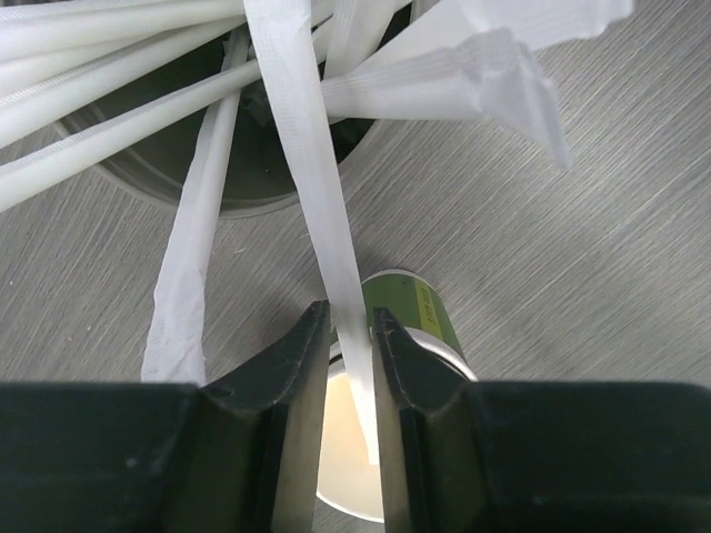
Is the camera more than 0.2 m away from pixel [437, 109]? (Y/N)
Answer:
N.
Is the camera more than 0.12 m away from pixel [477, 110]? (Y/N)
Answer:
N.
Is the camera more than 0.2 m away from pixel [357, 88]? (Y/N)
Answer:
N.
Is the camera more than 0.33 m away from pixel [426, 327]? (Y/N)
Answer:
N.
